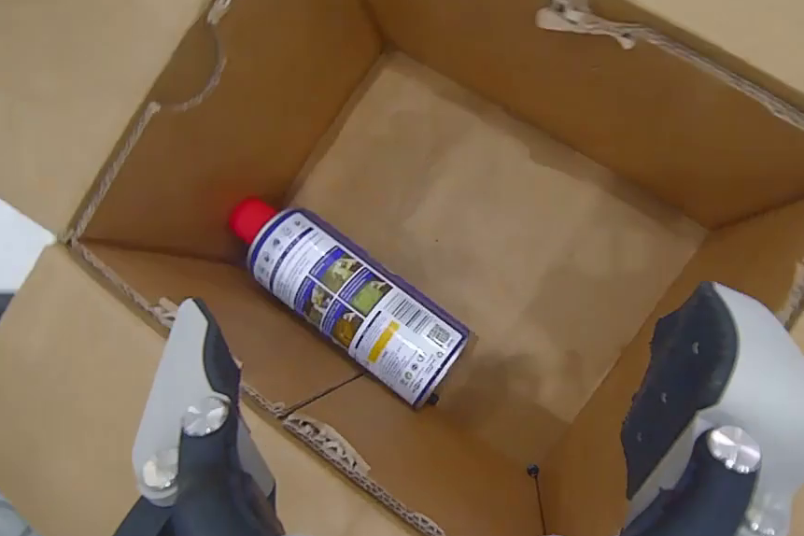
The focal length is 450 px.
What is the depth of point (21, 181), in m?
0.217
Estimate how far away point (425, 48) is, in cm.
32.2
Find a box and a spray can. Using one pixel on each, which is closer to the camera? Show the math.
Box: at (609, 111), depth ≈ 25.3 cm
Spray can: at (354, 302), depth ≈ 28.9 cm
Depths: 25.3 < 28.9
Closer to the camera: box
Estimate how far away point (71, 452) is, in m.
0.209
